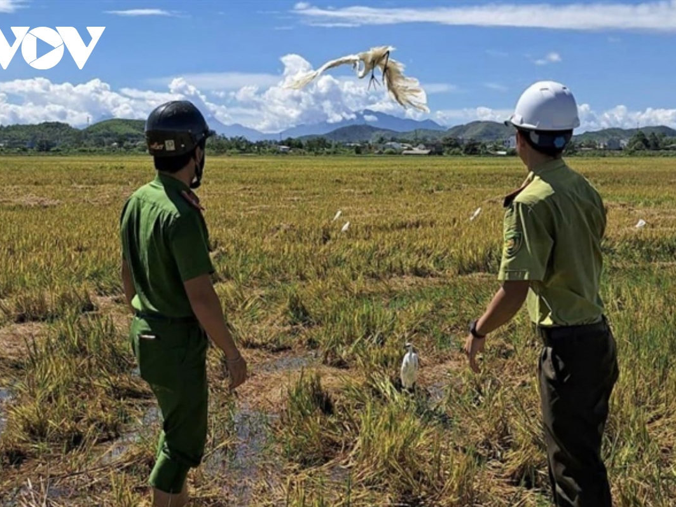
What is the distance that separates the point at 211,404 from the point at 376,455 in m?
1.27

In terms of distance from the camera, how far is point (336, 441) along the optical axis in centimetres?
360

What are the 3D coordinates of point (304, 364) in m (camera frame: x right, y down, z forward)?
(-0.25, 0.83, 4.98)

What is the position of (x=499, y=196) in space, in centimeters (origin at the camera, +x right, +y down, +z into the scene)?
(479, -168, 1985)

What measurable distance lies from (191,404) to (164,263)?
547mm

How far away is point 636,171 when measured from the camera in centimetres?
3941

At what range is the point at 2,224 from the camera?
1195 centimetres

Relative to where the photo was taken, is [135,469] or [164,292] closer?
[164,292]

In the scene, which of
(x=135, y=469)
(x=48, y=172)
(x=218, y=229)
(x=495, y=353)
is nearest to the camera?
(x=135, y=469)

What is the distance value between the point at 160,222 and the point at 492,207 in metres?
15.3

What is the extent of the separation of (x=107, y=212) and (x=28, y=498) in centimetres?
1284

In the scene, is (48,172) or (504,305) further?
(48,172)

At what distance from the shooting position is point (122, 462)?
3.34m

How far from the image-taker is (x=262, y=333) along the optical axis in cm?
557

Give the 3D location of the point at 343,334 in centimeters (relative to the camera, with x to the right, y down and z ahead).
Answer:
(4, 64, 524)

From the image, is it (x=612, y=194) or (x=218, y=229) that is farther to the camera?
(x=612, y=194)

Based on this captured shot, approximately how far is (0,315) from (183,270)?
4.39 meters

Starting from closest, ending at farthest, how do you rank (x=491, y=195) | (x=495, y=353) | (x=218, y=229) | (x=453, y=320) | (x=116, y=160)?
1. (x=495, y=353)
2. (x=453, y=320)
3. (x=218, y=229)
4. (x=491, y=195)
5. (x=116, y=160)

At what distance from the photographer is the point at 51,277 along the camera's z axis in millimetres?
7222

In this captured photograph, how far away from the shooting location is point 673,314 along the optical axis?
5.57 meters

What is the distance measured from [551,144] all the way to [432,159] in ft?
204

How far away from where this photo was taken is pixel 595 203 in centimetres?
242

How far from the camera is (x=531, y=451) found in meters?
3.31
